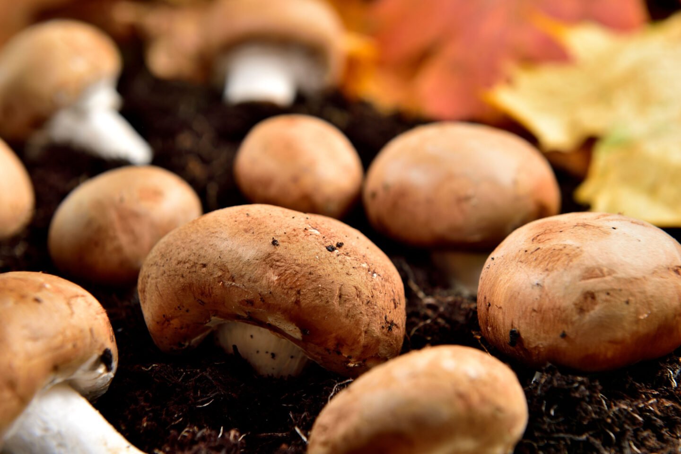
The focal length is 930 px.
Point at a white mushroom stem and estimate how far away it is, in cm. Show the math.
Pixel: (98, 126)
Endpoints: (57, 111), (151, 151)
Span in the image = √((151 − 57)² + (151 − 111)²) = 102 px
True span ≈ 2.9 cm
Distance from the camera = focal length × true span / span in the image = 930 × 2.9 / 102 = 26.4 cm
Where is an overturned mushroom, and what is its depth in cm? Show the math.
Pixel: (275, 291)
Endpoints: (140, 272), (404, 309)
Span in the image = √((404 − 140)² + (309 − 272)²) = 267 px
True span ≈ 5.0 cm
Distance from the camera = focal length × true span / span in the image = 930 × 5.0 / 267 = 17.4 cm
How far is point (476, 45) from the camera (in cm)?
28.8
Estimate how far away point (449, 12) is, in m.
0.292
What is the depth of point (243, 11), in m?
0.282
